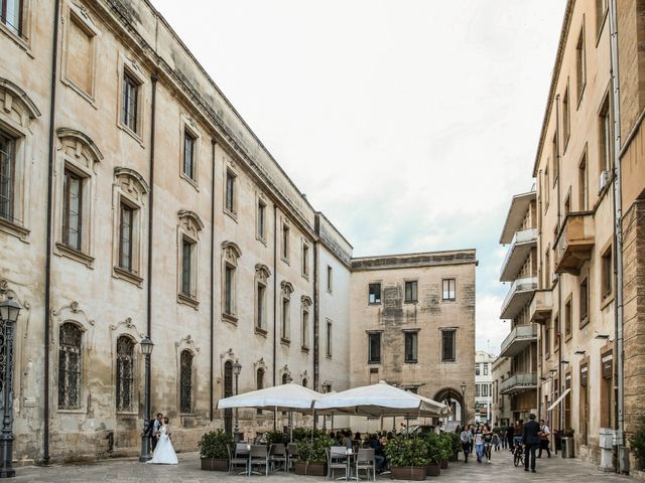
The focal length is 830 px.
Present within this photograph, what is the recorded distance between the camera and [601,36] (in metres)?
21.1

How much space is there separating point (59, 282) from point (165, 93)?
29.6ft

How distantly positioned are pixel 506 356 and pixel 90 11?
39647 mm

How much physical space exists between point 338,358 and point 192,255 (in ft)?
76.5

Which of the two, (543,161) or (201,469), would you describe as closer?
(201,469)

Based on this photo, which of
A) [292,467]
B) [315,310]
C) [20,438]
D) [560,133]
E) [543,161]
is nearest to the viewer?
[20,438]

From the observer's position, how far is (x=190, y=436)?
87.6 ft

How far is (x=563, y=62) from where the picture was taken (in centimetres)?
2947

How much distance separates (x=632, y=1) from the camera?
17281 mm

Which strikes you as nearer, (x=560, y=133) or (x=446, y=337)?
(x=560, y=133)

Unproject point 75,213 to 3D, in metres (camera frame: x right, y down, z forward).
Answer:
(-6.06, -0.68, 20.41)

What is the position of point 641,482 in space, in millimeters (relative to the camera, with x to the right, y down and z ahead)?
(6273, 4747, 16375)

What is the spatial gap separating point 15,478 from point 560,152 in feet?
73.1

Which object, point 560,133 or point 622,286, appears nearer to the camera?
point 622,286

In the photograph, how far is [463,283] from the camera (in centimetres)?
5191

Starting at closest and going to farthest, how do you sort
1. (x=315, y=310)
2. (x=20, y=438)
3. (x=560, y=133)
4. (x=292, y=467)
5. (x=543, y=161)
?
(x=20, y=438), (x=292, y=467), (x=560, y=133), (x=543, y=161), (x=315, y=310)

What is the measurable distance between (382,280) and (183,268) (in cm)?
2713

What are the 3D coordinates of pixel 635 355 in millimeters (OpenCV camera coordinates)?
(6330, 2314, 16844)

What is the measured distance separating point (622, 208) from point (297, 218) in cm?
2519

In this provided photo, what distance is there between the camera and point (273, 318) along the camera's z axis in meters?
37.5

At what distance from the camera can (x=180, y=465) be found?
20.9 m

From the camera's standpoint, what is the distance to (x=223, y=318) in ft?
101

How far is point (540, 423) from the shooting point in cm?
3222
